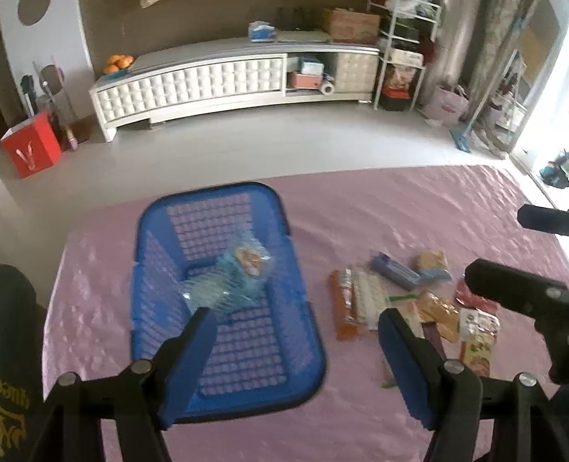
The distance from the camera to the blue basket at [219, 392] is 30.1 cm.
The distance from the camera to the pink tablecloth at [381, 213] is 49.3 cm.
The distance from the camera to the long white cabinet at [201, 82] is 134.4 cm.
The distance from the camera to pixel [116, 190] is 118.5 cm.
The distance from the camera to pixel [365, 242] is 45.1 cm.
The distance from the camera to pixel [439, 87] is 146.2 cm.
